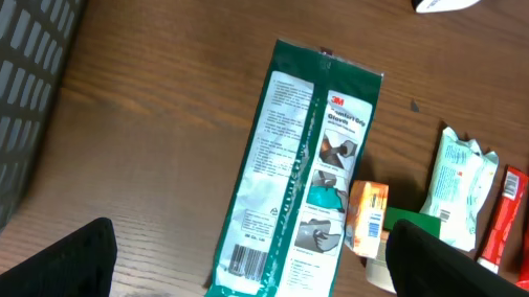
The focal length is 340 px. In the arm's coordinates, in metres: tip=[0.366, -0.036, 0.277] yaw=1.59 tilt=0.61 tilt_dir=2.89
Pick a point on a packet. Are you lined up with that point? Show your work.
Packet: at (282, 235)
Going straight down, the gripper lands at: (199, 180)
Gap right in the picture ≈ 0.089 m
Gap up in the picture ≈ -0.058 m
Picture right, in the arm's axes = (cos(yaw), sin(yaw)) = (cos(1.59), sin(1.59)) = (-0.019, 1.000)
Picture up, in the arm's axes = (-sin(yaw), cos(yaw)) = (-1.000, -0.019)
Move = gap right · picture right + gap up · picture up = 0.089 · (-0.019, 1.000) + (-0.058) · (-1.000, -0.019) = (0.056, 0.090) m
Target = tip + move = (0.366, -0.036) + (0.056, 0.090) = (0.422, 0.054) m
Distance to move = √(0.056² + 0.090²) = 0.106 m
Lined up (within 0.02 m)? 0.106 ≥ 0.02, so no
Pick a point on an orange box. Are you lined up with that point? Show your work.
Orange box: at (368, 199)
Going straight down, the gripper lands at: (199, 180)
Gap right in the picture ≈ 0.170 m
Gap up in the picture ≈ -0.016 m
Picture right, in the arm's axes = (cos(yaw), sin(yaw)) = (cos(1.59), sin(1.59)) = (-0.019, 1.000)
Picture up, in the arm's axes = (-sin(yaw), cos(yaw)) = (-1.000, -0.019)
Move = gap right · picture right + gap up · picture up = 0.170 · (-0.019, 1.000) + (-0.016) · (-1.000, -0.019) = (0.013, 0.170) m
Target = tip + move = (0.366, -0.036) + (0.013, 0.170) = (0.379, 0.134) m
Distance to move = √(0.013² + 0.170²) = 0.170 m
Lined up (within 0.02 m)? 0.170 ≥ 0.02, so no
